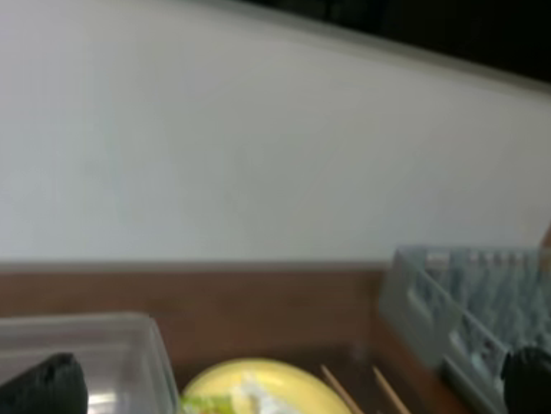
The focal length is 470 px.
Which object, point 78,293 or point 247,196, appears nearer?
point 78,293

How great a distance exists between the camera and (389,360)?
24.19 inches

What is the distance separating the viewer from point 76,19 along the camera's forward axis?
0.52 m

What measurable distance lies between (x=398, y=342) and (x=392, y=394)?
116 millimetres

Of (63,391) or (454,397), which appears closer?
(63,391)

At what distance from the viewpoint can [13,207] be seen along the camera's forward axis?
1.899ft

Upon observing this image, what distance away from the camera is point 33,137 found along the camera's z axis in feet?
1.81

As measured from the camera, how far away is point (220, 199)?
2.244 feet

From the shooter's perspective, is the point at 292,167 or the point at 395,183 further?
the point at 395,183

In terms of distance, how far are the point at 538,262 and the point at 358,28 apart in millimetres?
529

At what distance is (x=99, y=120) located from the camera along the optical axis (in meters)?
0.57

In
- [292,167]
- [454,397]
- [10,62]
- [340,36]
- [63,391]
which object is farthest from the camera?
[292,167]

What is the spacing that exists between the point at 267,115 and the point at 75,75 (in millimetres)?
248

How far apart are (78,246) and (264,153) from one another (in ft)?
0.94

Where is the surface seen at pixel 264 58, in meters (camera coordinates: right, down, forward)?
(-0.014, -0.197, 0.619)

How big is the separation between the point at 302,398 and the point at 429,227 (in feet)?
1.65

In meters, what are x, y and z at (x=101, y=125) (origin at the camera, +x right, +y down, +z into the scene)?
(-0.212, -0.099, 0.575)

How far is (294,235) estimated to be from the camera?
0.77m

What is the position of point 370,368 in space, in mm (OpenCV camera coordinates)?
(121, 204, 583)

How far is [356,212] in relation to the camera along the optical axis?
800mm

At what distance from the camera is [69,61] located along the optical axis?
53.2 centimetres

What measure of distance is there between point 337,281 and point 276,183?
0.656 ft

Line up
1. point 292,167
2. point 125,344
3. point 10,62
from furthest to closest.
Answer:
1. point 292,167
2. point 10,62
3. point 125,344
